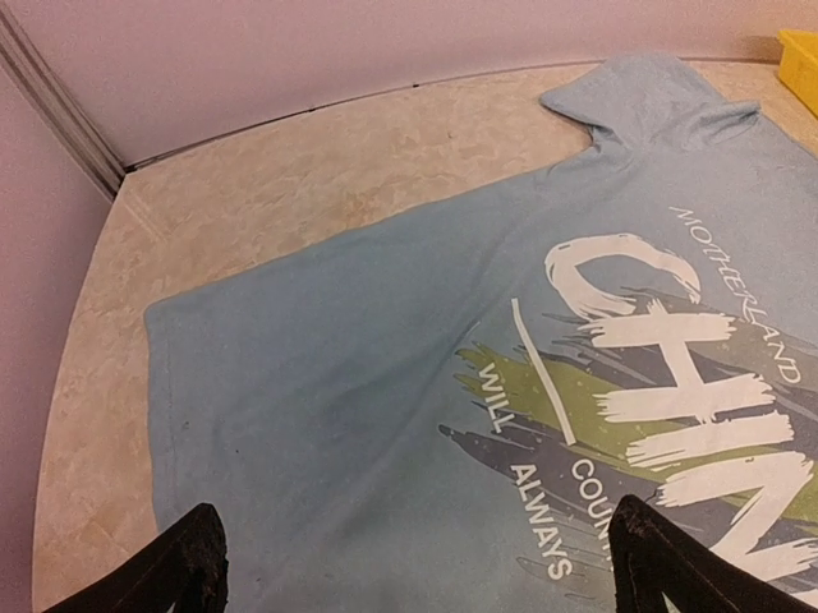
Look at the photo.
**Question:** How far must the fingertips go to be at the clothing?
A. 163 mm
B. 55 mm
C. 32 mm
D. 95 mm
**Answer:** A.

